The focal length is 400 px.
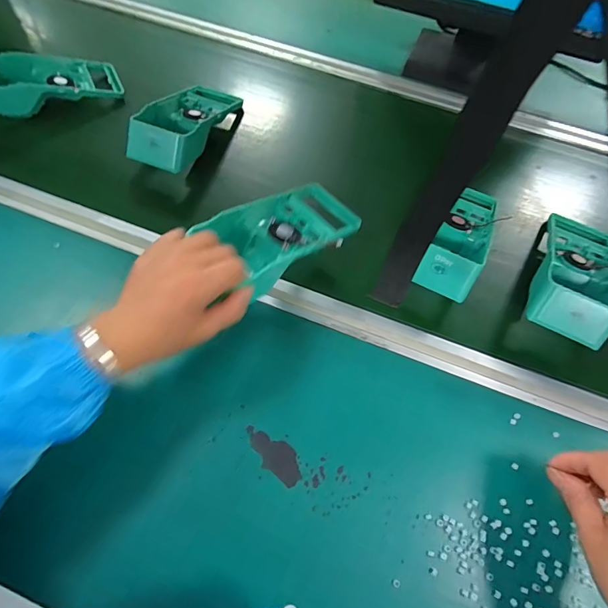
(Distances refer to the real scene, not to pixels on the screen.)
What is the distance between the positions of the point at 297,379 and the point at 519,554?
0.236 meters

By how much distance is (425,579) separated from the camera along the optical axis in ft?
1.046

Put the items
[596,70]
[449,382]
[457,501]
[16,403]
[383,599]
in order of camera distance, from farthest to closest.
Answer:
[596,70]
[449,382]
[457,501]
[383,599]
[16,403]

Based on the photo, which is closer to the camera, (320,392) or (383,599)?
(383,599)

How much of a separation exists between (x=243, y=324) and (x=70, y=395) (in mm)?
176

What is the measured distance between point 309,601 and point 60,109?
72.0 cm

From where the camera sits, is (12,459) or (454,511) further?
(454,511)

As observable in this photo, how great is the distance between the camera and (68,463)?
0.333 metres

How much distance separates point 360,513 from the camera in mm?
341

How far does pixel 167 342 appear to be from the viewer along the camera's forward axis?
11.97 inches

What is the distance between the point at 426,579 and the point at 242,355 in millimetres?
248

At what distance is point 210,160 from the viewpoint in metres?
0.546

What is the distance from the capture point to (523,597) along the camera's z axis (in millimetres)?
316

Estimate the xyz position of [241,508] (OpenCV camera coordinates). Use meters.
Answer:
(-0.053, 0.174, 0.341)

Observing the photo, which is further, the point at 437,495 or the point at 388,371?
the point at 388,371

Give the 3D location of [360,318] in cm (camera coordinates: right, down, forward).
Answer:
(6.3, 1.6, 43.7)

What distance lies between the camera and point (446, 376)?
40.5 cm

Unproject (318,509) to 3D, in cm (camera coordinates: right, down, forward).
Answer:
(1.3, 17.5, 34.0)

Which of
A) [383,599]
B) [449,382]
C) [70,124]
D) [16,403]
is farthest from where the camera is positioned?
[70,124]

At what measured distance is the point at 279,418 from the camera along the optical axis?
14.74 inches

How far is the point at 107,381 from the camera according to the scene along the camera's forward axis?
12.06 inches

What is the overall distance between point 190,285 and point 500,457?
0.317 meters

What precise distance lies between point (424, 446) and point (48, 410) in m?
0.309
